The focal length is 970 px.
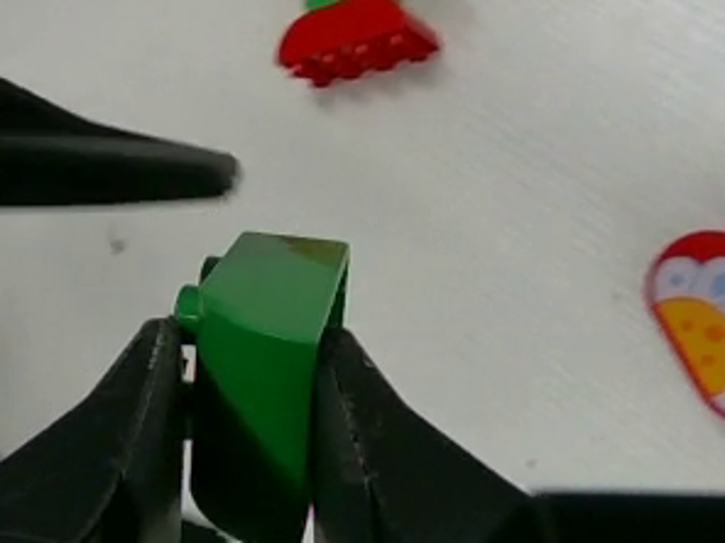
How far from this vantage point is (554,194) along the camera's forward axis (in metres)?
0.372

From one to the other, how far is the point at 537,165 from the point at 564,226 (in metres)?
0.026

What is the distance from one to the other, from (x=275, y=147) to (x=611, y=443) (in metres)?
0.192

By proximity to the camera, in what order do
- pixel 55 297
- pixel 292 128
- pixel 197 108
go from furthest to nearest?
pixel 55 297 > pixel 197 108 > pixel 292 128

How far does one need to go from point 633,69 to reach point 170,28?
23.5 cm

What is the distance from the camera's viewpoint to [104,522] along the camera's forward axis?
3.02 inches

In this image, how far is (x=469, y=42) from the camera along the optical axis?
396 millimetres

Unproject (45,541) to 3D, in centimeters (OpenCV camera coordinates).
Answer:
(-2.3, 2.0, 6.8)

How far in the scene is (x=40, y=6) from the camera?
0.534 m

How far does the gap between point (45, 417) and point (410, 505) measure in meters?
0.450

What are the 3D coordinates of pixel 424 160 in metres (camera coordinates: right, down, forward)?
(0.025, -0.046, 0.401)

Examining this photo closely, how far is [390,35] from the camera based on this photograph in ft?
1.253

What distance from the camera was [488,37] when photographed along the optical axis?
0.393m

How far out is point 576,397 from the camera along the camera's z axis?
361 millimetres

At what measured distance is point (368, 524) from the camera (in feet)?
0.266

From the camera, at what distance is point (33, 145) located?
5.12 inches

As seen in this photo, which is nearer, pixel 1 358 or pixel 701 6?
pixel 701 6

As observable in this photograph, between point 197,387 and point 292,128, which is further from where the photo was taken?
point 292,128

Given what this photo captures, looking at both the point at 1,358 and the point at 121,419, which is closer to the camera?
the point at 121,419

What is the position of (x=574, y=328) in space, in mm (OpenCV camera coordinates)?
(76, 20, 364)

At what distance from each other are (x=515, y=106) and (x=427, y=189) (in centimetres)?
4.8

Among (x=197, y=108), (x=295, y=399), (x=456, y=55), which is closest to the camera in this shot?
(x=295, y=399)
